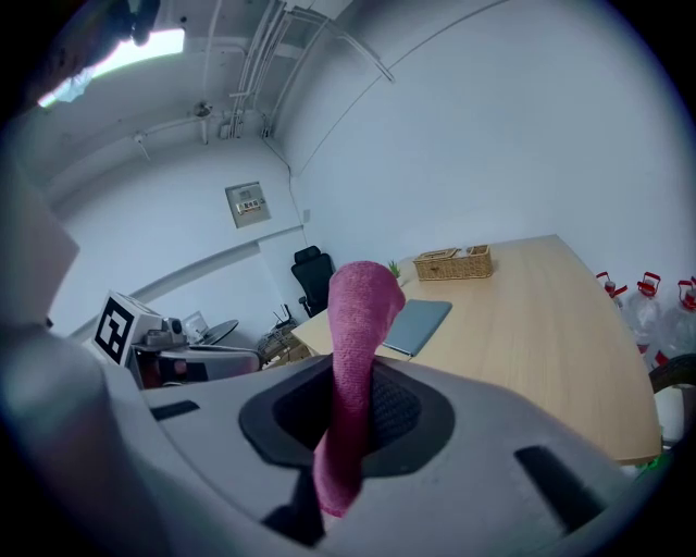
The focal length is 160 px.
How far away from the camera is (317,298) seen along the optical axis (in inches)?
82.47

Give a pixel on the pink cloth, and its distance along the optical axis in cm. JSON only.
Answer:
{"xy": [359, 327], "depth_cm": 9.2}

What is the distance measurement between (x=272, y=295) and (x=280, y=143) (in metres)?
2.42

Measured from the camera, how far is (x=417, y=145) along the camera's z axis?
903mm

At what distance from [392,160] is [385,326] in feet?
4.52

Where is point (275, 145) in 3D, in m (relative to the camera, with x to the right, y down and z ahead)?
(-1.189, -2.100, 2.132)

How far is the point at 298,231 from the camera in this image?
7.737 feet

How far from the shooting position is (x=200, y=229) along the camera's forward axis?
156.4 cm

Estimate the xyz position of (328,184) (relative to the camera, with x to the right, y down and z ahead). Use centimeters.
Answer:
(-22.5, -102.7, 173.5)

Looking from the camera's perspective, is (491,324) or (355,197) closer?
(491,324)

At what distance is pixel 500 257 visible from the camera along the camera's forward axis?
1.926ft

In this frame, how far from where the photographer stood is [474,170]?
728mm

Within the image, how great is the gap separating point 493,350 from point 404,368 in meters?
0.31

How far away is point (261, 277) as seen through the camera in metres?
2.05

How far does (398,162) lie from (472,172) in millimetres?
536

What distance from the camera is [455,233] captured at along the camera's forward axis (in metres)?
0.99

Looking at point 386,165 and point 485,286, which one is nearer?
point 485,286

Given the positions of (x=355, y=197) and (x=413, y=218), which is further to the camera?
(x=355, y=197)
